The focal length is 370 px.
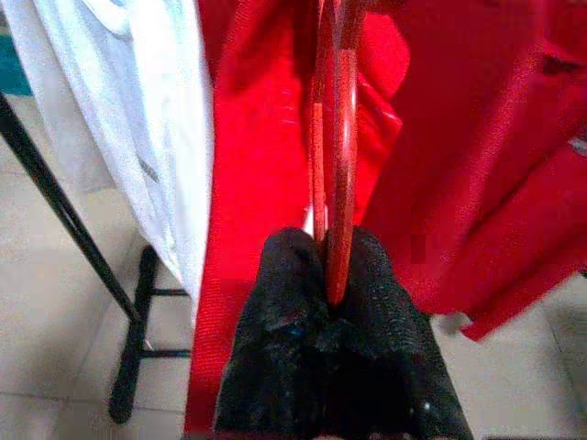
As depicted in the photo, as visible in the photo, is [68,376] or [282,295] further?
[68,376]

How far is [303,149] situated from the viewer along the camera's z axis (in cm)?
15.1

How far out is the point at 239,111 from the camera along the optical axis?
14.3 cm

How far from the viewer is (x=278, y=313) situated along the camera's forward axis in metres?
0.060

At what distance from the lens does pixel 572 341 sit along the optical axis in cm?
88.4

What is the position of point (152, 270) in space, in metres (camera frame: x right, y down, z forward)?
(-0.331, 0.130, 0.871)

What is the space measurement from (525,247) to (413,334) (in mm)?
489

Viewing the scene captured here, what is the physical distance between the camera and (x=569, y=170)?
1.264 feet

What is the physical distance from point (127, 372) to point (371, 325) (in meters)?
0.807

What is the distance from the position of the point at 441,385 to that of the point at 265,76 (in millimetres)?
127

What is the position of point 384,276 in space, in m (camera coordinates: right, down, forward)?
(0.017, 0.011, 0.070)

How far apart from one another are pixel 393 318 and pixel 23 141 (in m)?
0.476

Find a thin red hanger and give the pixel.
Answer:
(337, 164)

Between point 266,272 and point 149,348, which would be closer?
point 266,272

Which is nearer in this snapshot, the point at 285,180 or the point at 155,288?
the point at 285,180

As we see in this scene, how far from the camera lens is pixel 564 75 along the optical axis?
1.105 feet

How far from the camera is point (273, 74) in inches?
5.86

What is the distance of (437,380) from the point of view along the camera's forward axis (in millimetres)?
57
